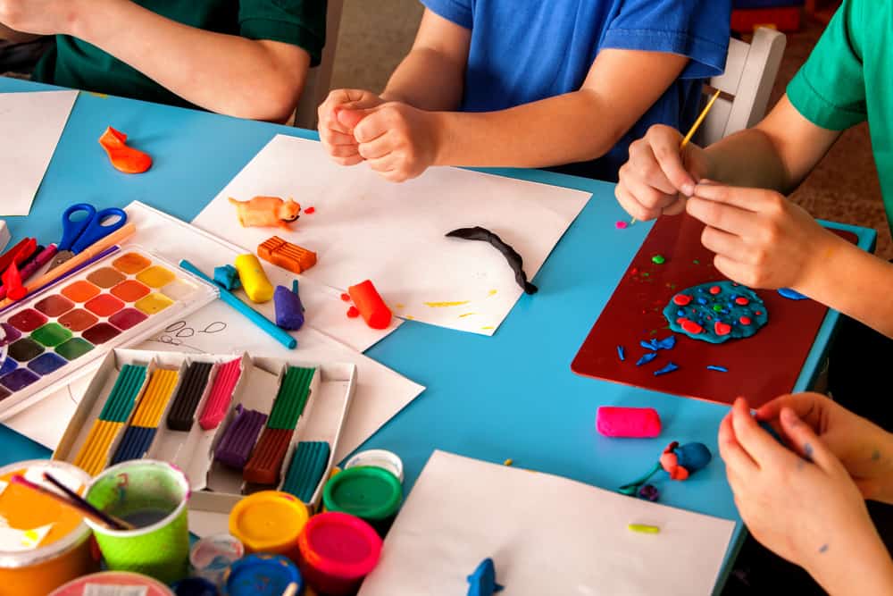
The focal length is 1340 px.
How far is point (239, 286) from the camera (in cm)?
108.9
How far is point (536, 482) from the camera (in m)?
0.916
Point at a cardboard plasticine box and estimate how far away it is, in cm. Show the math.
Location: (203, 440)
Edges: (69, 423), (347, 413)
Span in pixels = sqrt((347 - 69)**2 + (423 - 413)**2) = 278 px
Actual span ~ 19.8 cm
Distance = focal length * actual span / span in pixels = 1340 * 19.8 / 278 = 95.4 cm
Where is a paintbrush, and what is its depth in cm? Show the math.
Location: (694, 127)
Edges: (630, 223), (719, 89)
Span in pixels = sqrt((719 - 630)**2 + (223 - 89)**2) = 161 px
Actual span ~ 13.4 cm
Distance = focal length * actual span / span in pixels = 1340 * 13.4 / 161 = 111.5 cm
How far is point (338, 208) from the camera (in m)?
1.194
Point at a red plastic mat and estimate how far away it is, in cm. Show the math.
Location: (694, 356)
Edges: (603, 311), (806, 351)
Span in pixels = sqrt((806 - 603)**2 + (351 - 311)**2) = 207 px
Actual span ~ 16.1 cm
Distance = focal length * actual span / span in pixels = 1340 * 16.1 / 207 = 104.2 cm
